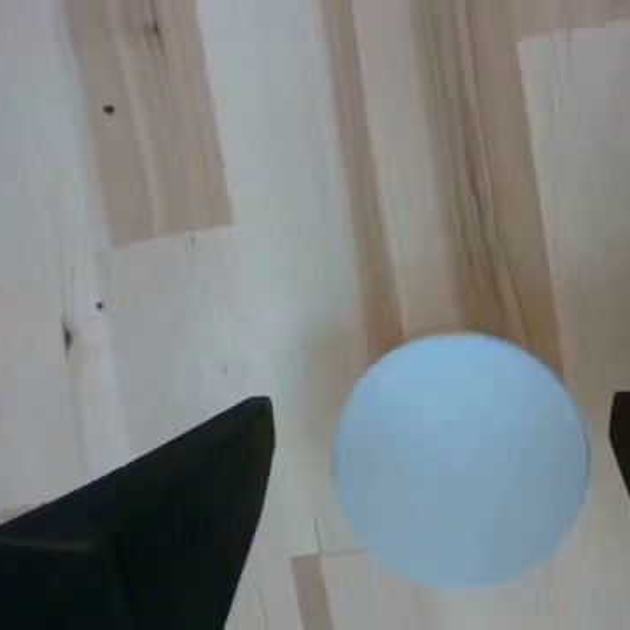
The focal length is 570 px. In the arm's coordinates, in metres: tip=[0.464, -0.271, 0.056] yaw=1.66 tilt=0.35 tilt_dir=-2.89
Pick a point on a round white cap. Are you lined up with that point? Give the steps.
Round white cap: at (461, 459)
Spot straight below the gripper: (439, 419)
Gap right in the image ≈ 0.004 m
Gap up in the image ≈ -0.003 m
Image right, in the arm's axes = (cos(yaw), sin(yaw)) = (cos(1.66), sin(1.66)) = (-0.089, 0.996)
Image up, in the arm's axes = (-sin(yaw), cos(yaw)) = (-0.996, -0.089)
Move = gap right × image right + gap up × image up = 0.004 × (-0.089, 0.996) + (-0.003) × (-0.996, -0.089) = (0.003, 0.004) m
Goal = tip + move = (0.464, -0.271) + (0.003, 0.004) = (0.467, -0.267) m
Distance to move = √(0.003² + 0.004²) = 0.005 m
Lined up (within 0.02 m)? 0.005 < 0.02, so yes
